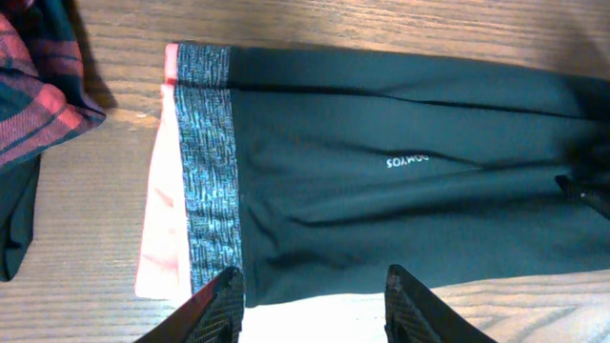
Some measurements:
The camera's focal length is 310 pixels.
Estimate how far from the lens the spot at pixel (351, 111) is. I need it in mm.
It's roughly 253 mm from the lens.
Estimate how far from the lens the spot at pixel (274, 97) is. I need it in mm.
It's roughly 239 mm from the lens.
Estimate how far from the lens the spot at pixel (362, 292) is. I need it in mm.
It's roughly 260 mm from the lens.
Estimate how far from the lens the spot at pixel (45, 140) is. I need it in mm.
It's roughly 184 mm from the lens.
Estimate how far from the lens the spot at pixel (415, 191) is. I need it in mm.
It's roughly 265 mm from the lens.
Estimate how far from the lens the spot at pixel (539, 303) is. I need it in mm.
It's roughly 292 mm from the lens.
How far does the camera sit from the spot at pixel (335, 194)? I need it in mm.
Somewhere near 254 mm.
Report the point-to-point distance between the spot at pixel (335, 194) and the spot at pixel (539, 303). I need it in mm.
230 mm or so.
